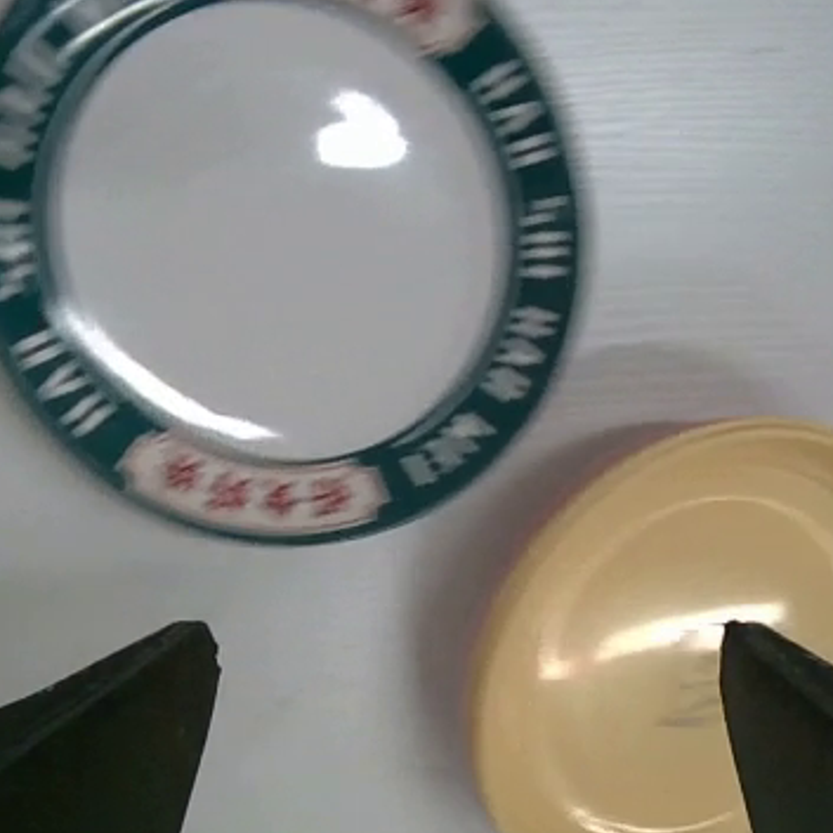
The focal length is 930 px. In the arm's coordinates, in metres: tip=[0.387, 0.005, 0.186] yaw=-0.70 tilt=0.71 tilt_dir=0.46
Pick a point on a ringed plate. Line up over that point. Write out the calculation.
Ringed plate: pixel (274, 232)
Where the gripper would land: (316, 478)
Error right in the image ≈ -0.008 m
Error up in the image ≈ 0.076 m
Image right, in the arm's axes = (cos(yaw), sin(yaw)) = (cos(-0.70), sin(-0.70)) = (0.765, -0.644)
Image up, in the arm's axes = (-sin(yaw), cos(yaw)) = (0.644, 0.765)
Move = error right × image right + error up × image up = -0.008 × (0.765, -0.644) + 0.076 × (0.644, 0.765) = (0.043, 0.063) m
Target = tip + move = (0.387, 0.005) + (0.043, 0.063) = (0.430, 0.068) m
Distance to move = √(0.043² + 0.063²) = 0.076 m
Already lined up (within 0.02 m)? 0.076 ≥ 0.02, so no
